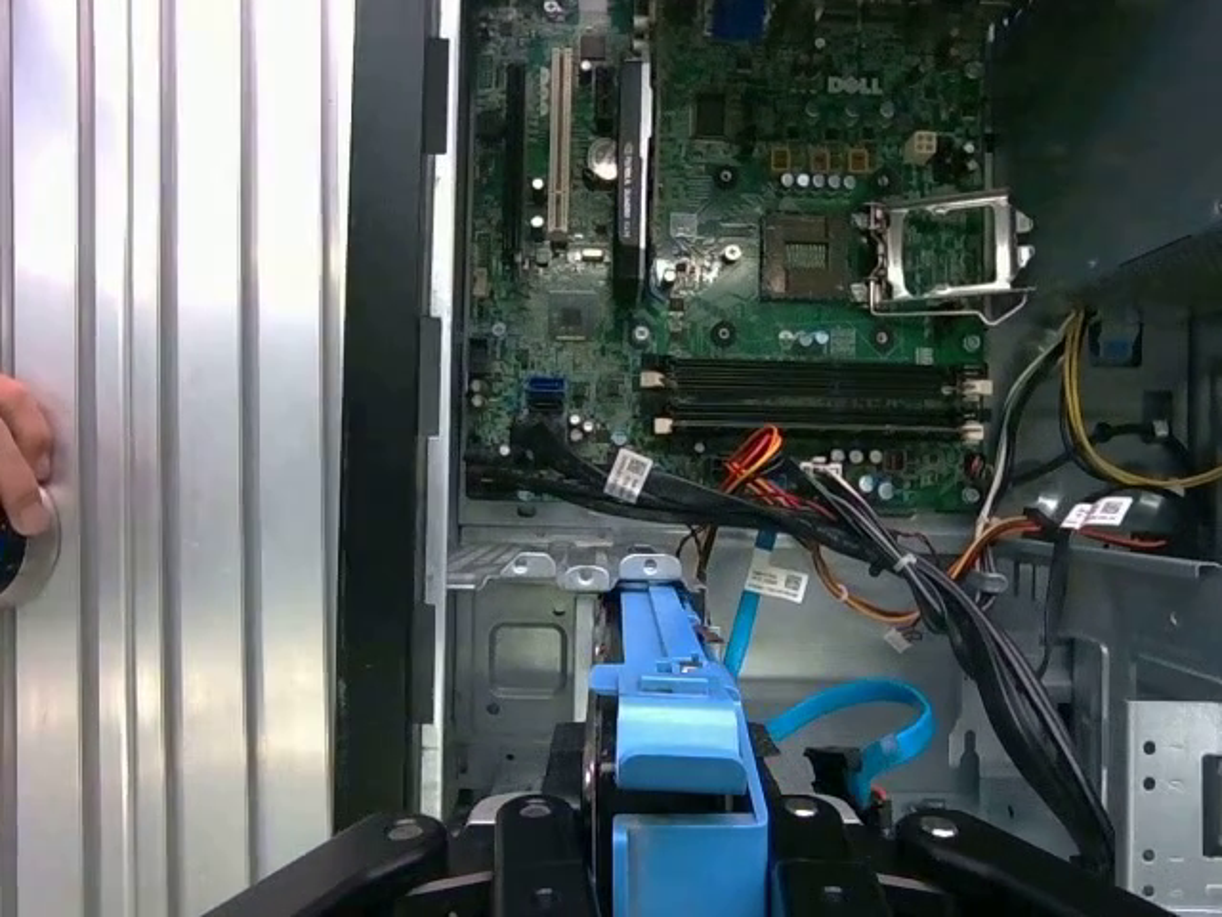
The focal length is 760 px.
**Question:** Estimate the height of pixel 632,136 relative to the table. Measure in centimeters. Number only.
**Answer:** 8.2

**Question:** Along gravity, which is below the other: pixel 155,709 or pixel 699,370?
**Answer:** pixel 155,709

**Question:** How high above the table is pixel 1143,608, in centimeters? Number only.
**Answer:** 11.6

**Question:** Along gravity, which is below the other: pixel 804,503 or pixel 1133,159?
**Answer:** pixel 804,503

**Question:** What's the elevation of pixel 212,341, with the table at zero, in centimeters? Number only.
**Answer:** 0.0

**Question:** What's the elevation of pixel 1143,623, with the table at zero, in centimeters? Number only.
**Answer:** 11.6

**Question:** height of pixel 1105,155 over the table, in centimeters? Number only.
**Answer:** 8.2

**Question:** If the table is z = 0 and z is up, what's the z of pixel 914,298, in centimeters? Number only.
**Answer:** 2.3

